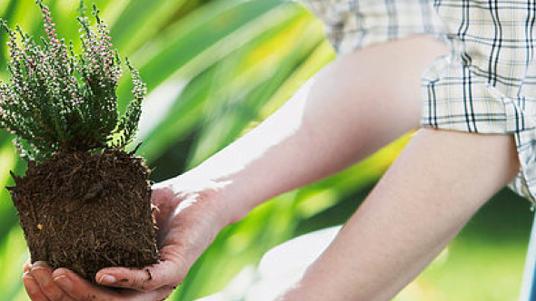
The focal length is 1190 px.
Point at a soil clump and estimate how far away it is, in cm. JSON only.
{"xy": [88, 210], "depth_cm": 80.6}
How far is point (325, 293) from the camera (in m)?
0.896
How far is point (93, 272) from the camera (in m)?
0.811
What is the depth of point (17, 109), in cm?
81.0
